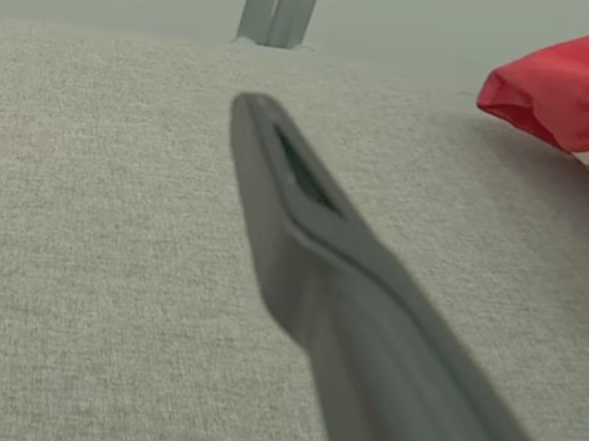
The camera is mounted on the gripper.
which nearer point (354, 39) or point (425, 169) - Point (425, 169)
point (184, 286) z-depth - 28.7 cm
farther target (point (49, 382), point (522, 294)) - Point (522, 294)
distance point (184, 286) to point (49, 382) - 6.7 cm
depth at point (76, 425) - 23.1 cm
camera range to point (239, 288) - 29.5 cm
